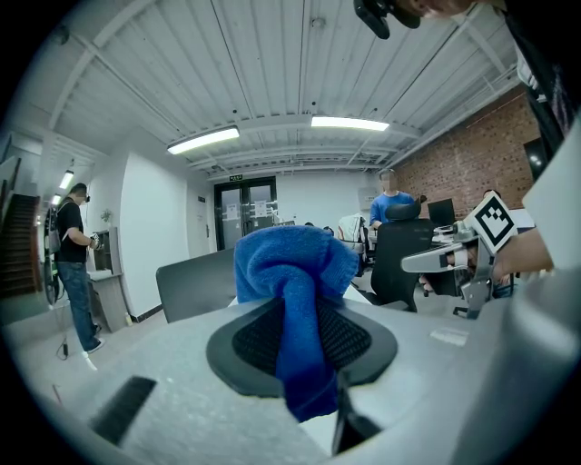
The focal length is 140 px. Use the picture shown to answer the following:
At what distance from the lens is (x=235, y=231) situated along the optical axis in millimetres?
3707

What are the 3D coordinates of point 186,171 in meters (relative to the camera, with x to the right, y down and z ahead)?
(-2.363, -1.303, 2.435)

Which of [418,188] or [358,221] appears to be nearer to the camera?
[358,221]

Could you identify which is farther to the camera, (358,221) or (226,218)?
(226,218)

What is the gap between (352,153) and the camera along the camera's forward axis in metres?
2.97

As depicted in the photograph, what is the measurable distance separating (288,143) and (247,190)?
1815 millimetres

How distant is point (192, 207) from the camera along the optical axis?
8.768 ft

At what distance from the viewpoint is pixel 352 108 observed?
1.66m

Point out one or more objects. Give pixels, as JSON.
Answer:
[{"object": "blue cloth", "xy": [299, 305]}]

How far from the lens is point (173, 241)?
2.04 meters

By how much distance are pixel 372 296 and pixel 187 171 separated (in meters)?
3.82

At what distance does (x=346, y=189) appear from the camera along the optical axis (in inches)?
145.99

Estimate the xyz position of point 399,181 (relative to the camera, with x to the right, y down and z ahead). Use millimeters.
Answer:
(2678, -1249, 2876)

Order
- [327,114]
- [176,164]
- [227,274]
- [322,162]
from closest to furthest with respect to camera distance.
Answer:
[227,274] < [327,114] < [176,164] < [322,162]

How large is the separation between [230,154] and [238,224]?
1.89 metres

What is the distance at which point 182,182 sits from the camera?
231.0 centimetres

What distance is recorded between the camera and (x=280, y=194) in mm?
3714

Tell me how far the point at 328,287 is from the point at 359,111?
2767mm
